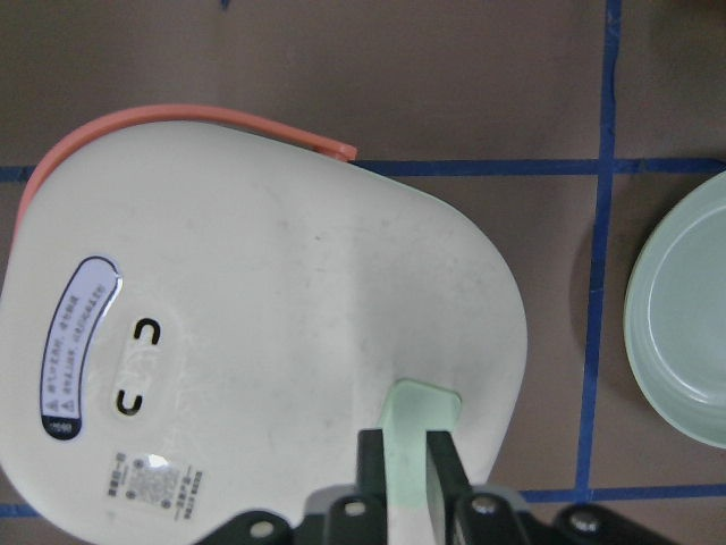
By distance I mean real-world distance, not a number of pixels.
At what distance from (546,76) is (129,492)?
0.317 metres

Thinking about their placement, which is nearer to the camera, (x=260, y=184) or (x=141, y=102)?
(x=260, y=184)

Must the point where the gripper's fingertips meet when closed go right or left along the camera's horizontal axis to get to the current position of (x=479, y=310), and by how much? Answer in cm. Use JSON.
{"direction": "right", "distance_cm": 2.5}

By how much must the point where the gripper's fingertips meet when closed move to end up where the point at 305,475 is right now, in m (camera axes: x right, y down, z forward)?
(-0.032, 0.008, 0.015)

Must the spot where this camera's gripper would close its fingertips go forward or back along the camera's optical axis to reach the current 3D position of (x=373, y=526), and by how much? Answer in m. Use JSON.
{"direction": "back", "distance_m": 0.054}

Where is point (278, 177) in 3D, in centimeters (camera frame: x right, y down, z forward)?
(-2.9, -2.9, 16.4)

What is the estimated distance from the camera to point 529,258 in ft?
1.152

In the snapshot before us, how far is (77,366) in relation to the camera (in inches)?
6.50

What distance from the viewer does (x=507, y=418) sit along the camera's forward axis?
183mm

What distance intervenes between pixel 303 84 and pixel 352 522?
0.280 metres

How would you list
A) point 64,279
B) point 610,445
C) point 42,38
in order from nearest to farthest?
point 64,279
point 42,38
point 610,445

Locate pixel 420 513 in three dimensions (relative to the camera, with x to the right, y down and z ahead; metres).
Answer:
(0.011, 0.052, 0.112)

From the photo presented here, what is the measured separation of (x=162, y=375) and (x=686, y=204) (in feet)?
1.058

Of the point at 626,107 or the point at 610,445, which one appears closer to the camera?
the point at 626,107

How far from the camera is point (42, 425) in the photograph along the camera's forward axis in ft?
0.553

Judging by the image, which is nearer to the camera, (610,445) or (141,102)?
(141,102)

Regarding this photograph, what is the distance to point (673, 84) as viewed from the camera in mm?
335

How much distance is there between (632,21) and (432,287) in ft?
0.886

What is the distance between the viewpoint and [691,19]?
32.9 centimetres

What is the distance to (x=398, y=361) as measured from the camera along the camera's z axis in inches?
6.69

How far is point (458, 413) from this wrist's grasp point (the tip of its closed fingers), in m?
0.027

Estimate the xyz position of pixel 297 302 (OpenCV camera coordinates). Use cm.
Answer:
(-2.3, 1.1, 16.5)

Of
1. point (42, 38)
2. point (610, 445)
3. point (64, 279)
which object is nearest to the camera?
point (64, 279)

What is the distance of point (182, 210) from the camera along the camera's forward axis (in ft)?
0.527

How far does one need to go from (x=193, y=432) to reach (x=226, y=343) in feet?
0.104

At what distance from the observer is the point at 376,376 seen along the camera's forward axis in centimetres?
17.0

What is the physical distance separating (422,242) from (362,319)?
3.1cm
